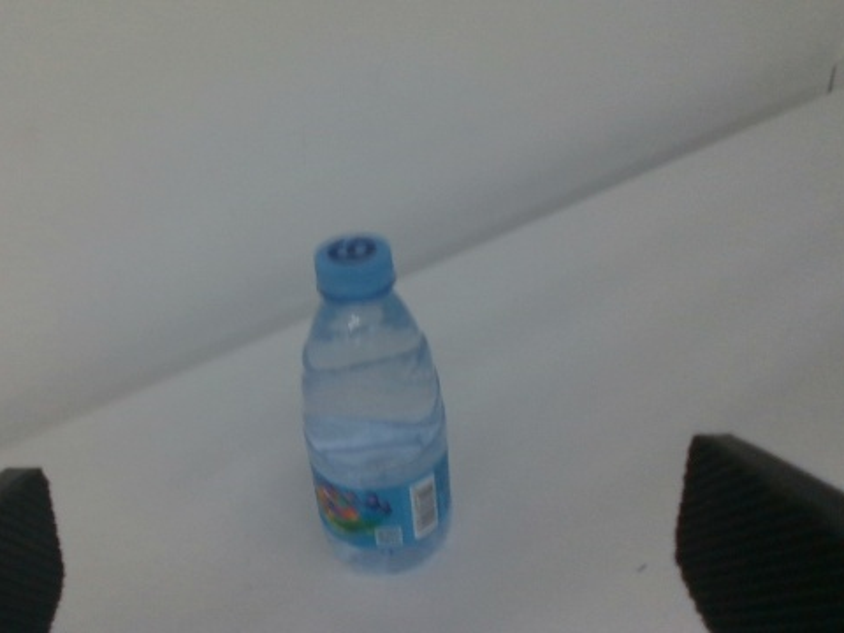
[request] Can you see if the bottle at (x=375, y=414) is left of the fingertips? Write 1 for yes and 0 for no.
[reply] 0
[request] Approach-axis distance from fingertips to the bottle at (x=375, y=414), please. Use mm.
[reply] 194 millimetres
